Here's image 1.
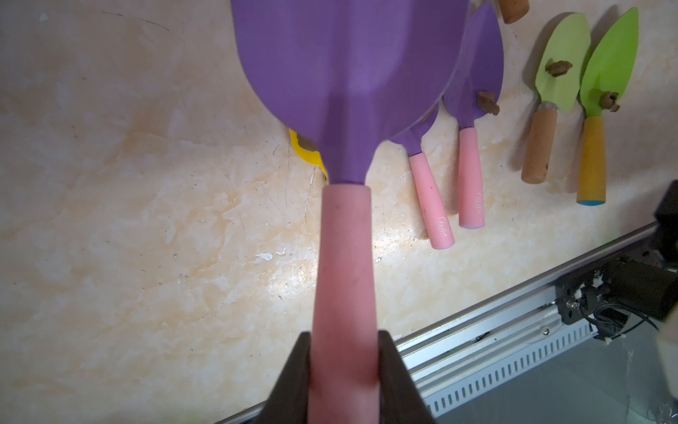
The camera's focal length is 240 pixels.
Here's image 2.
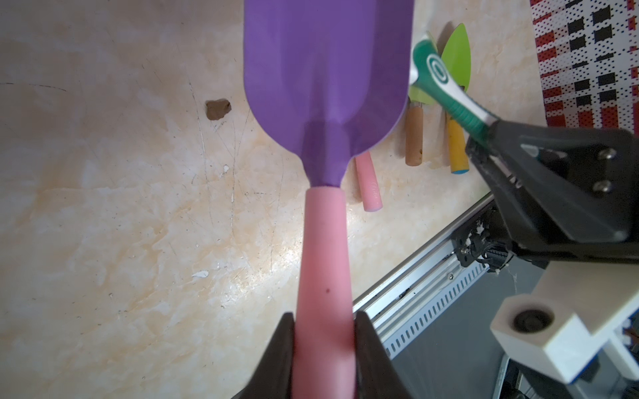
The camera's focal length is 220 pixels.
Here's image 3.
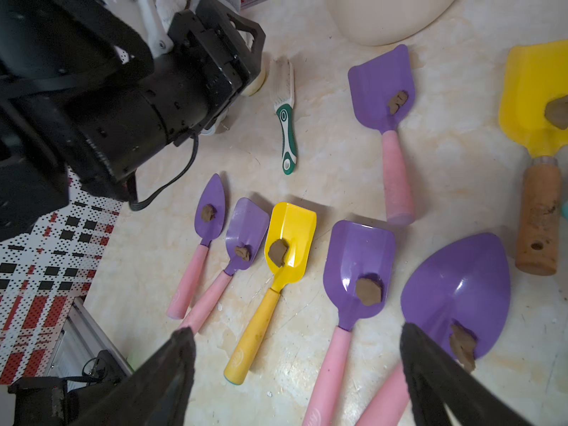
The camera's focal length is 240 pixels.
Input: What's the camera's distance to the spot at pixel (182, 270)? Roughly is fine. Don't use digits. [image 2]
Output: ten inches
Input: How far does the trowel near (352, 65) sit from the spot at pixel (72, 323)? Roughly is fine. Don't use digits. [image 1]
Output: thirteen inches
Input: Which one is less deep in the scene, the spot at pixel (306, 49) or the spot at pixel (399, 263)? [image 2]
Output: the spot at pixel (306, 49)
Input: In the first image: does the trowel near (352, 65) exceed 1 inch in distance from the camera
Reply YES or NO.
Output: YES
